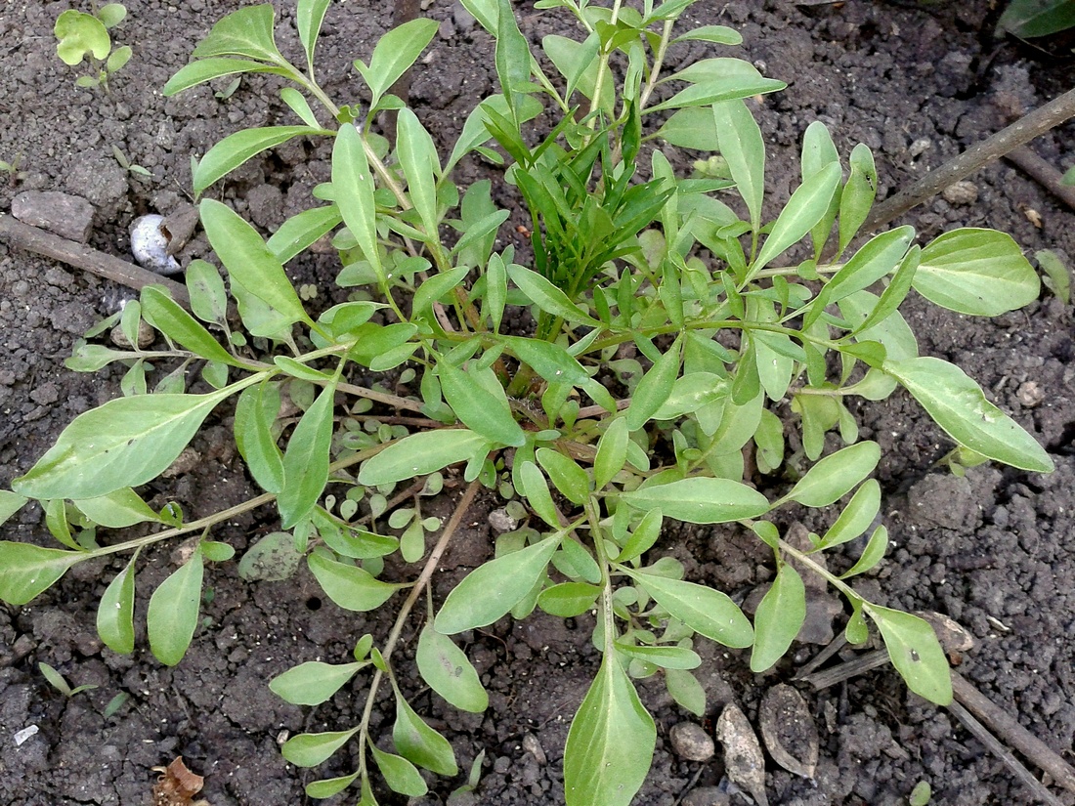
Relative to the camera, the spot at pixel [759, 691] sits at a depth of forty centimetres.
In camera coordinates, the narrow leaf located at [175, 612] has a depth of thirty-five centimetres.
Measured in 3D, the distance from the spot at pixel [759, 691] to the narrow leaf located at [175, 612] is nineteen centimetres.
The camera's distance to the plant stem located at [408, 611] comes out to thirty-eight centimetres.
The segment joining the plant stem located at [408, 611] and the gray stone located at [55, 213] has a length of nineteen centimetres.
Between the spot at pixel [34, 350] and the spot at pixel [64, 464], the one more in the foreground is the spot at pixel [64, 464].
